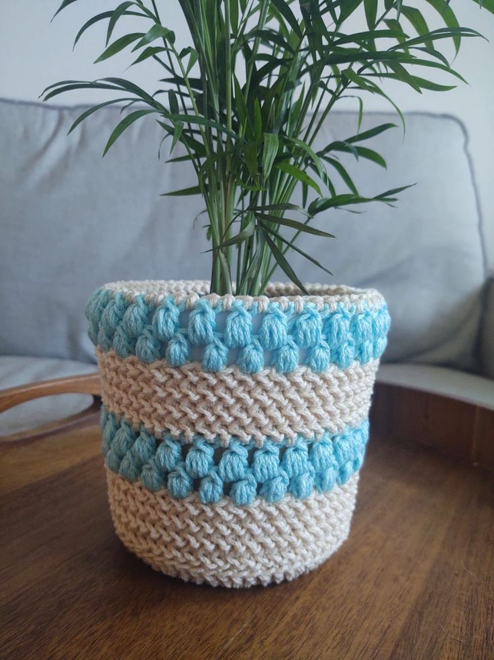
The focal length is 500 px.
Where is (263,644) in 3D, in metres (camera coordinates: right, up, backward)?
(0.01, -0.19, -0.31)

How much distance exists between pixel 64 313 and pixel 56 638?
0.60 meters

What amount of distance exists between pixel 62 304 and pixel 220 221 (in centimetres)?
52

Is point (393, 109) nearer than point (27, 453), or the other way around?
point (27, 453)

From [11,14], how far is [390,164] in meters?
0.80

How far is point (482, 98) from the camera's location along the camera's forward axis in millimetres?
889

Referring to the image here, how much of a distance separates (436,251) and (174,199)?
17.3 inches

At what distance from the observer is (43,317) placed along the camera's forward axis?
2.76 ft

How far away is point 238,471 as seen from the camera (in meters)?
0.33

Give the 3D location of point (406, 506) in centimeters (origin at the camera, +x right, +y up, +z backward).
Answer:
(16, -17, -49)

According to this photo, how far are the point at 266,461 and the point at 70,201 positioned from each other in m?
0.66

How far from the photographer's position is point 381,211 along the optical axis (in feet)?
2.70

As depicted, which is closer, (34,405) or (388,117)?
(34,405)

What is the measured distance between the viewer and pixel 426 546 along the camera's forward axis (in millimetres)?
426

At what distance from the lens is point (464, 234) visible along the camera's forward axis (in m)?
0.82

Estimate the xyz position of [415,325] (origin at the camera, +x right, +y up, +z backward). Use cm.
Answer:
(27, 1, -81)

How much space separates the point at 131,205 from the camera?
843 millimetres

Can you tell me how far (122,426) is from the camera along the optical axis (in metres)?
0.37

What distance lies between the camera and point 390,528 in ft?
1.49

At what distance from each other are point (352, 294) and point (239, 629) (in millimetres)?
247

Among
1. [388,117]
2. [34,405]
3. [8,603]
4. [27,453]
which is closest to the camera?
[8,603]

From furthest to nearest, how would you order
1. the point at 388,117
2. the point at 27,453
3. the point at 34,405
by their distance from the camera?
the point at 388,117 → the point at 34,405 → the point at 27,453

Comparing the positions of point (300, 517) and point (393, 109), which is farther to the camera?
point (393, 109)
